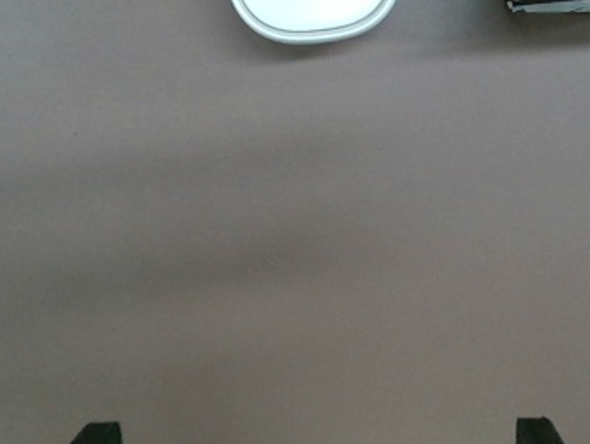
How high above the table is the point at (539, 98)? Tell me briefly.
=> Its height is 0.0cm.
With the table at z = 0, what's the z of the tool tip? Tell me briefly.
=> The drop is 50.8cm.
